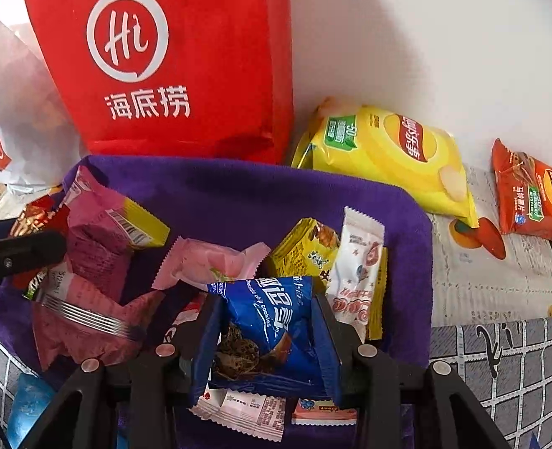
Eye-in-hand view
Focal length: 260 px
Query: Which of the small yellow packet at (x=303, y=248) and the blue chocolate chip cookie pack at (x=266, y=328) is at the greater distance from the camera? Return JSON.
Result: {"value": "small yellow packet"}
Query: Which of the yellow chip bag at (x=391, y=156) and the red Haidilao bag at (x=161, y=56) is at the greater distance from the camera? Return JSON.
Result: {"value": "yellow chip bag"}
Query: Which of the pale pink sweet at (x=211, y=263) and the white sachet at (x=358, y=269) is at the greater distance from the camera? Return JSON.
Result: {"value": "pale pink sweet"}
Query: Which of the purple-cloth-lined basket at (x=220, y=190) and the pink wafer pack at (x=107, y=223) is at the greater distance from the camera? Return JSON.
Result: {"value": "purple-cloth-lined basket"}
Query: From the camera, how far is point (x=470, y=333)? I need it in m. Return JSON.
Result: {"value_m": 0.14}
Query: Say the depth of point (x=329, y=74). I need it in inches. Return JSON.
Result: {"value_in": 9}
